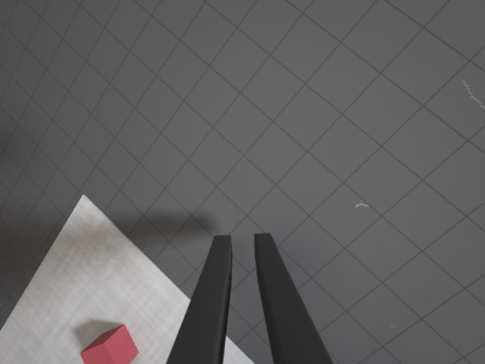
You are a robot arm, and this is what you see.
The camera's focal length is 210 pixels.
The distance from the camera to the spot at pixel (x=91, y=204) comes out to six inches.
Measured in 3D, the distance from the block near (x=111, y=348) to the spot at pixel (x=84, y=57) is eight inches.
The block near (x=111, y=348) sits five inches from the camera.
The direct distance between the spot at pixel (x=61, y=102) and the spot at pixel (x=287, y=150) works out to seven inches.
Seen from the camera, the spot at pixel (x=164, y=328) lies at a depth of six inches.
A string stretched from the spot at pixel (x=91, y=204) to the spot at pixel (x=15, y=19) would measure six inches.
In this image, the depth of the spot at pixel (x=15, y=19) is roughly six inches.
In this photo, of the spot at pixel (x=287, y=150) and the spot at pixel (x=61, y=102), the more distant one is the spot at pixel (x=61, y=102).
